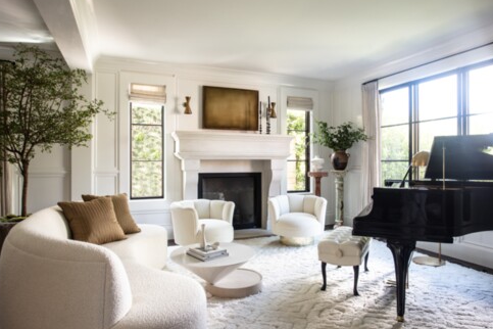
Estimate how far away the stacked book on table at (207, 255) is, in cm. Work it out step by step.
Edges: (186, 254), (228, 254)
True size ≈ 38.3 cm
Size in the image = 228 - 186 = 42 px
Focal length ≈ 340 px
Distance = focal length · true size / size in the image = 340 · 38.3 / 42 = 310.0 cm
